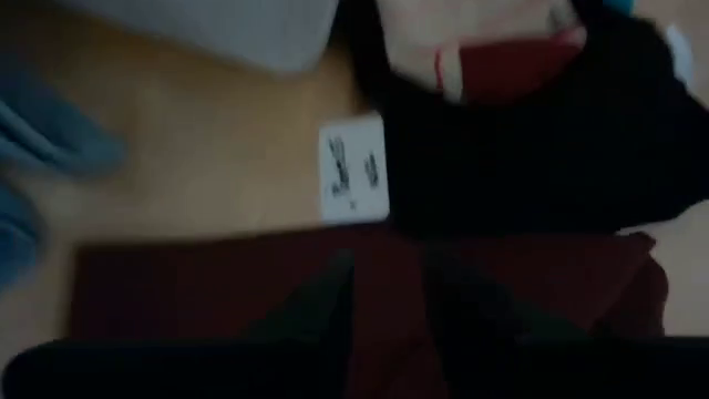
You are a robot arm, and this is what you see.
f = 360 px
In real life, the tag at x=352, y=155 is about 2.0in long.
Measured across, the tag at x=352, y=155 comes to 1.3in.
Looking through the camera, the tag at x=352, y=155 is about 7.0in away.
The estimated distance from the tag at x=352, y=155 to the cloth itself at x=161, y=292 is 4.2in.
